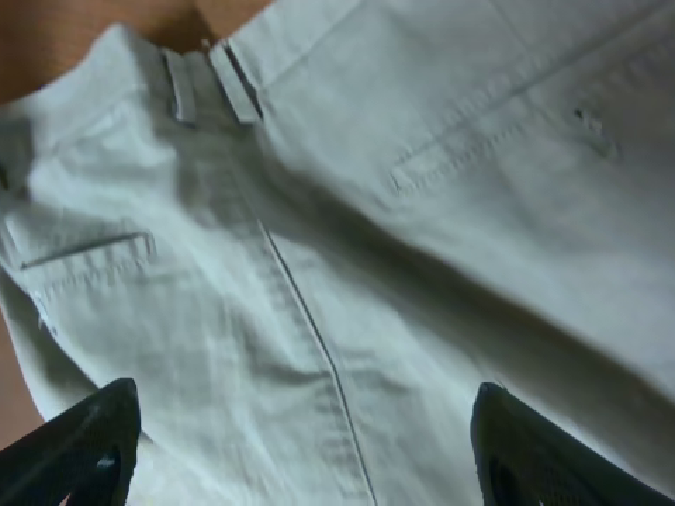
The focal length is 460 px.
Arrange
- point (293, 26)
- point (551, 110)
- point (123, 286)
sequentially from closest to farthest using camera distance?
point (551, 110) → point (293, 26) → point (123, 286)

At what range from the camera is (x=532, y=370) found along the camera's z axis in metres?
0.185

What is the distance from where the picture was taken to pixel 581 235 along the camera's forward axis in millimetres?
179

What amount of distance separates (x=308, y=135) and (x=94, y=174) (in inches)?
5.06

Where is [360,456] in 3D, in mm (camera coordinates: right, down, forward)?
(10, 94, 212)

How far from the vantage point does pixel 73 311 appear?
0.254 metres

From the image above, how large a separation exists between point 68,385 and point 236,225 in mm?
149

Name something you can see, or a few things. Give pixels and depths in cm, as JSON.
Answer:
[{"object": "khaki cloth", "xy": [423, 211], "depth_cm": 19.7}]

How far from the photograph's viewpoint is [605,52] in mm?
173

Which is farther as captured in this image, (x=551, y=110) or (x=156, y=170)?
(x=156, y=170)

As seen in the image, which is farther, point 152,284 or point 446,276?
point 152,284

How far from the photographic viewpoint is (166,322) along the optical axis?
9.65 inches

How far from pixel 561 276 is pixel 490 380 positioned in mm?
49

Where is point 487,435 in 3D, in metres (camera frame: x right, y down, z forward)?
(0.029, 0.035, 0.090)

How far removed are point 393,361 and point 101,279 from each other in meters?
0.170

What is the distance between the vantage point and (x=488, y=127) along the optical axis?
0.187m

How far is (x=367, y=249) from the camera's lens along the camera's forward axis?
20.9 cm

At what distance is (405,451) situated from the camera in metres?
0.207
